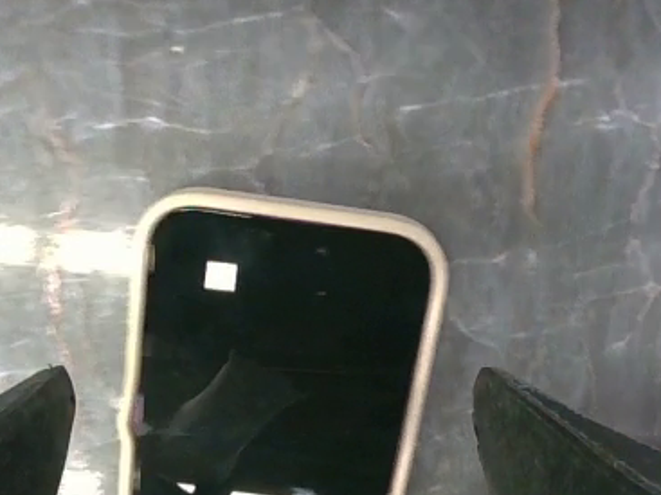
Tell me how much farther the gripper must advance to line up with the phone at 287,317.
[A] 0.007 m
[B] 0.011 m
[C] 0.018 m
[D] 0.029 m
D
